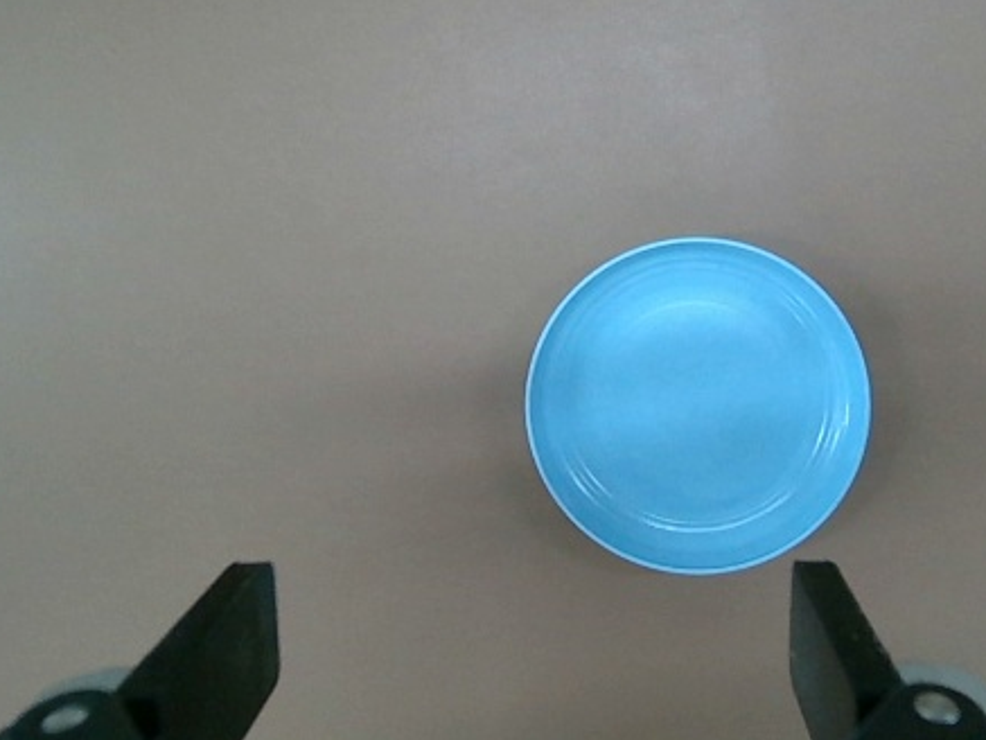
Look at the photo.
**Question:** If the end effector travels 0.5m straight along where it's pointed, does it stop short of the blue plate @ (698, 404)? Return a boolean.
**Answer:** False

**Question:** How far across, left or right, is the blue plate @ (698, 404) from the jaws?
**Answer:** 0.073m to the right

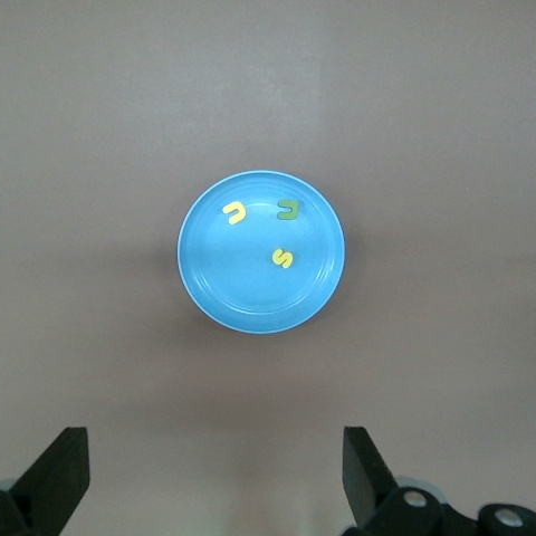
**Question:** If the end effector travels 0.28m straight along where it's pointed, does it stop short of the blue plate @ (230, 288)? Return a boolean.
**Answer:** True

